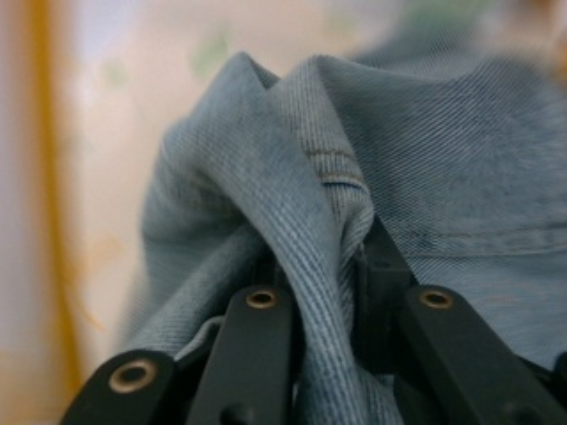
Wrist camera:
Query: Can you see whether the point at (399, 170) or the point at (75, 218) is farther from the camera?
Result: Farther: the point at (75, 218)
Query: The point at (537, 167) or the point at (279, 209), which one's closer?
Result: The point at (279, 209) is nearer.
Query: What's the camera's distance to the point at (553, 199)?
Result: It's roughly 171 millimetres from the lens.
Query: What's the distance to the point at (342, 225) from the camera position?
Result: The depth is 90 millimetres.
